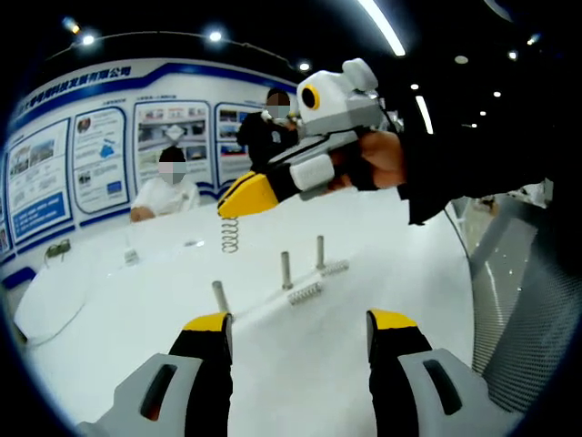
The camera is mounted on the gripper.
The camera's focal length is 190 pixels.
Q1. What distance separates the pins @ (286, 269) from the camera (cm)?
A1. ~26.5 centimeters.

